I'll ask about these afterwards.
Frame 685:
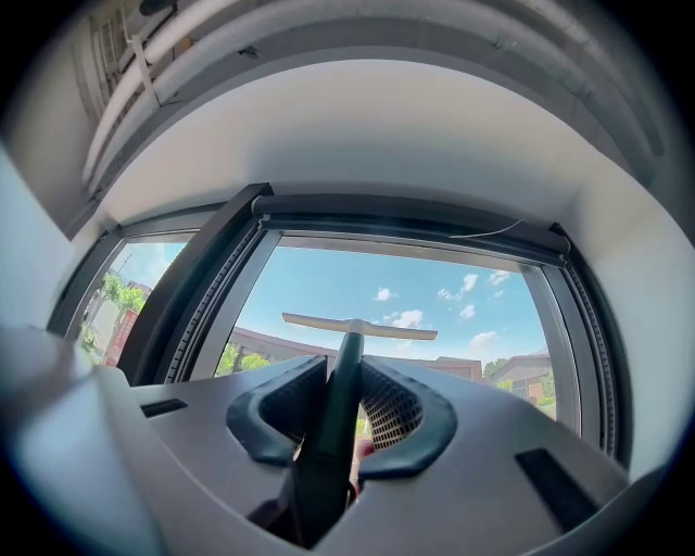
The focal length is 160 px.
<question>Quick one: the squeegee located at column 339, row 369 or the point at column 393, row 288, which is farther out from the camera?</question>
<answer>the point at column 393, row 288</answer>
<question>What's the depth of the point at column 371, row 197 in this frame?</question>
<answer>306 millimeters</answer>
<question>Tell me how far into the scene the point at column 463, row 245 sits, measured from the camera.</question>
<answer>273 millimeters</answer>
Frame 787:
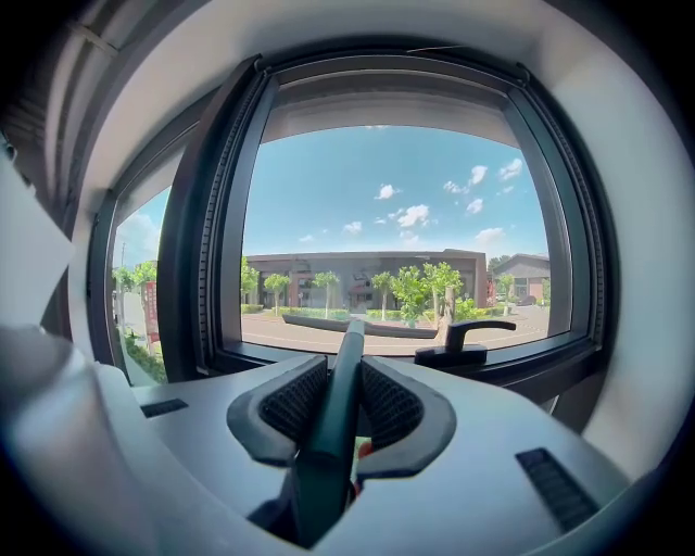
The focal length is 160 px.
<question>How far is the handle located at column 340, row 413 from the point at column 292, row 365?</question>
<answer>38 millimeters</answer>
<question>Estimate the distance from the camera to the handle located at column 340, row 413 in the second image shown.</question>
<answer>73 millimeters</answer>
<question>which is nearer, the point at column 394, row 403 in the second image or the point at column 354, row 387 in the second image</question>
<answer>the point at column 394, row 403 in the second image</answer>
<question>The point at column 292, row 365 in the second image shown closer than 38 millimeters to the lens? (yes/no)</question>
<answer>no</answer>
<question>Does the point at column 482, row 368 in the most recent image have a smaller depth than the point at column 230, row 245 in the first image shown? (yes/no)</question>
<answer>yes</answer>
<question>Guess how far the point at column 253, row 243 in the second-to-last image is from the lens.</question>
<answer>319 millimeters</answer>
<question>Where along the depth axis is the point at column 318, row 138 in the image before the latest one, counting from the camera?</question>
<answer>295 millimeters</answer>
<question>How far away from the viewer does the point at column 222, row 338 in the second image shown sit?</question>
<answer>248 millimeters</answer>
